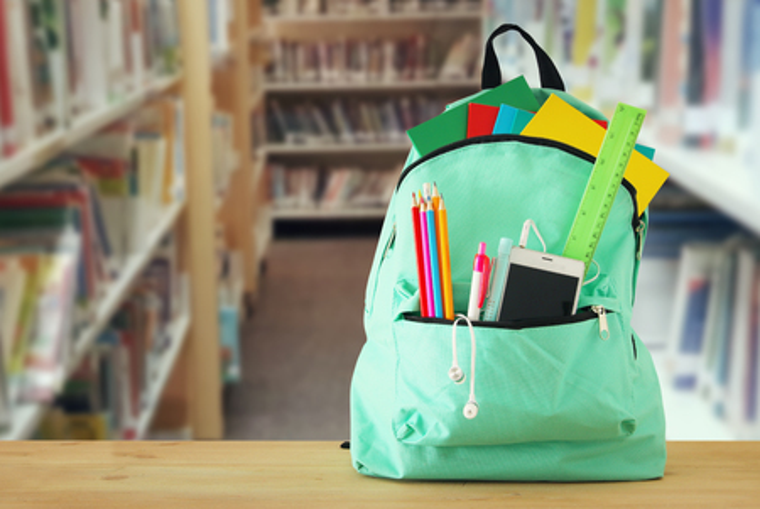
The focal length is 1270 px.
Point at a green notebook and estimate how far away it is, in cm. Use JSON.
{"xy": [460, 115], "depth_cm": 115.6}
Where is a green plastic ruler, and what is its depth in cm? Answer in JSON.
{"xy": [603, 183], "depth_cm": 108.3}
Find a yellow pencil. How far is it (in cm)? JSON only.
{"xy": [445, 259], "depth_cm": 108.7}
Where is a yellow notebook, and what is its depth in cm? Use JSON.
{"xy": [590, 142], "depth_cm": 112.8}
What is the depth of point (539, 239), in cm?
111.0
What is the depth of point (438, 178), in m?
1.126
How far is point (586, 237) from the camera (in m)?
1.097
